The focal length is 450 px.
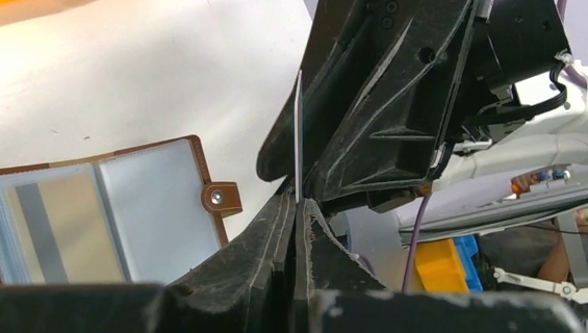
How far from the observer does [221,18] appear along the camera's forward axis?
49.0 cm

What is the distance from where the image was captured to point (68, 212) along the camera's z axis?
26.1 centimetres

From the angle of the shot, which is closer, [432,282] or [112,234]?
[112,234]

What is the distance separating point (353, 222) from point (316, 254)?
0.60 metres

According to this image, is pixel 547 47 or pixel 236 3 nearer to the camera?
pixel 547 47

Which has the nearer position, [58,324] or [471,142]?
[58,324]

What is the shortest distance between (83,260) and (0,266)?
0.149 feet

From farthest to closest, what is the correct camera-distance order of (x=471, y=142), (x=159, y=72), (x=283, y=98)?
1. (x=283, y=98)
2. (x=159, y=72)
3. (x=471, y=142)

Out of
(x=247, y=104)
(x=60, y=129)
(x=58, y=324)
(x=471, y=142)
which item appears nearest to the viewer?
(x=58, y=324)

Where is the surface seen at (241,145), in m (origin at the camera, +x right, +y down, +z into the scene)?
(-0.053, -0.022, 0.462)

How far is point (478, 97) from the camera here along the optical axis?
12.12 inches

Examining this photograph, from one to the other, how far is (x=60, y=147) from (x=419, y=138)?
21.1cm

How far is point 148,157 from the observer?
293mm

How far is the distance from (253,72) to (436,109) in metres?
0.34

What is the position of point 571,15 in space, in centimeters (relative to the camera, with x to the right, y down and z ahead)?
(42.0, -22.9, 65.6)

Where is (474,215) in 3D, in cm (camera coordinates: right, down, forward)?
(34.0, 9.3, 84.1)

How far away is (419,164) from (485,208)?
26.77 inches

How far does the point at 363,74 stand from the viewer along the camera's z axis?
22.5 cm

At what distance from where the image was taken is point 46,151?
0.27m

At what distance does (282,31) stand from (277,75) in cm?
8.9

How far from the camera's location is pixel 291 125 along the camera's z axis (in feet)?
0.61

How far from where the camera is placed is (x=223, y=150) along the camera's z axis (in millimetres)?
430

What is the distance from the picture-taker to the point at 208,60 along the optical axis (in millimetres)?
446
